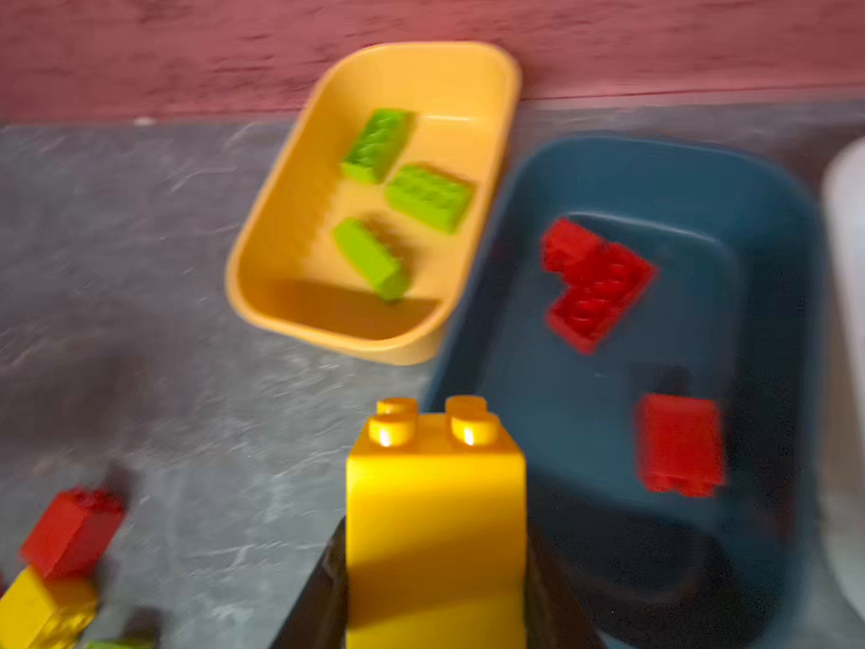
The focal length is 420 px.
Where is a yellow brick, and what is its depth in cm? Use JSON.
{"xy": [435, 469], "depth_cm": 7.4}
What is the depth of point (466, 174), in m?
0.355
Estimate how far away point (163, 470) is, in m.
0.307
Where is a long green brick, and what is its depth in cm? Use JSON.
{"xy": [360, 247], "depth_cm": 30.7}
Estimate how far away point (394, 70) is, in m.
0.360
